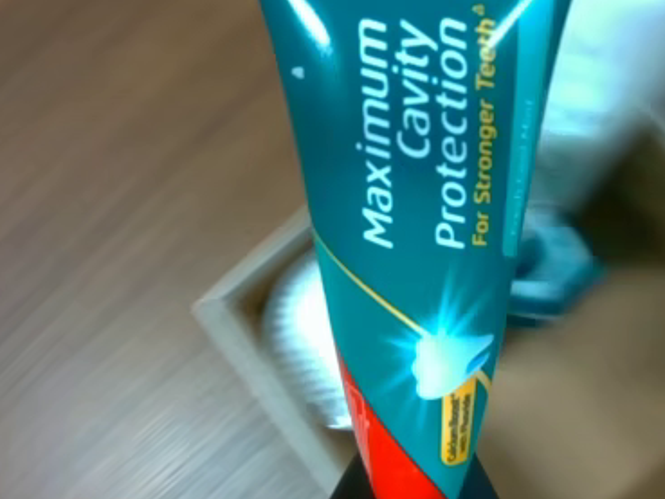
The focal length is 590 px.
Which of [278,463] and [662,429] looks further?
[278,463]

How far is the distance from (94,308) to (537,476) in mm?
279

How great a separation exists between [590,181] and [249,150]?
0.201 meters

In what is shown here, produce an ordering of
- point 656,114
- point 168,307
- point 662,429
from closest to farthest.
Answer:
point 662,429
point 656,114
point 168,307

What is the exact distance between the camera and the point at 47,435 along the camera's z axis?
1.239 feet

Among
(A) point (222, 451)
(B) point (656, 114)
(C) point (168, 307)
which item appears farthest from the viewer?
(C) point (168, 307)

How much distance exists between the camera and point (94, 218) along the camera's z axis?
15.49 inches

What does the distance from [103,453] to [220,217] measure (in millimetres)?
155

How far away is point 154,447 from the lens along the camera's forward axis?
355mm

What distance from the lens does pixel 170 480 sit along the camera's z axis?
34.9cm

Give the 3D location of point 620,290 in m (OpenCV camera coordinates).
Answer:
(0.152, 0.022, 0.290)

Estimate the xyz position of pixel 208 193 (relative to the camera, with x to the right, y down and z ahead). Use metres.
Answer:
(-0.074, -0.034, 0.372)

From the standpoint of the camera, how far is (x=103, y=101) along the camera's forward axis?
40.6 centimetres

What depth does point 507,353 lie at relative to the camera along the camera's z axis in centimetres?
30.3

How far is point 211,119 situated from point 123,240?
0.304 ft

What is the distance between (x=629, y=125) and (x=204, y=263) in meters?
0.258

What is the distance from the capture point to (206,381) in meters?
0.352

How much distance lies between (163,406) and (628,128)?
0.309m

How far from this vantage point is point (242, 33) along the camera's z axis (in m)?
0.384

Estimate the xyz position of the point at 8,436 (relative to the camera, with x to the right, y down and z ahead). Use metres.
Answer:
(-0.196, 0.115, 0.386)

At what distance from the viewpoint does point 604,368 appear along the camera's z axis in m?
0.287

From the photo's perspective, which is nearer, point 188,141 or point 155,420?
point 155,420

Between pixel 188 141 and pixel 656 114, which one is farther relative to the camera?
pixel 188 141
